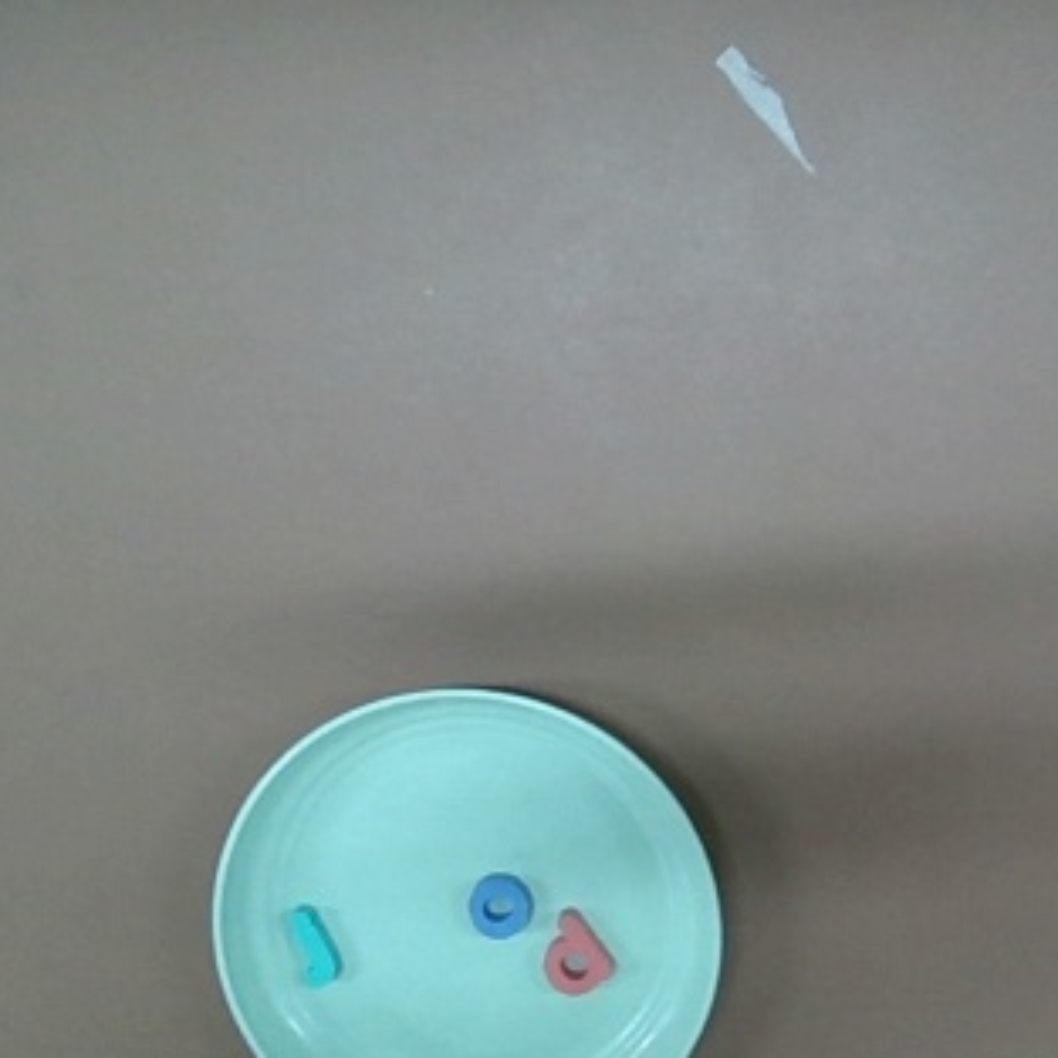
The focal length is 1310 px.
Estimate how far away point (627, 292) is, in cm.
49.4
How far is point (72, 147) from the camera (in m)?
0.49
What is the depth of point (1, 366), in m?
0.50
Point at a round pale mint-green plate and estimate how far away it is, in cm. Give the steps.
Location: (437, 1046)
Opposite edges: (214, 929), (718, 929)
Size in pixels = 718 − 214 = 504 px
Real size ≈ 19.7 cm
Depth = focal length × real size / size in pixels = 1310 × 19.7 / 504 = 51.2 cm
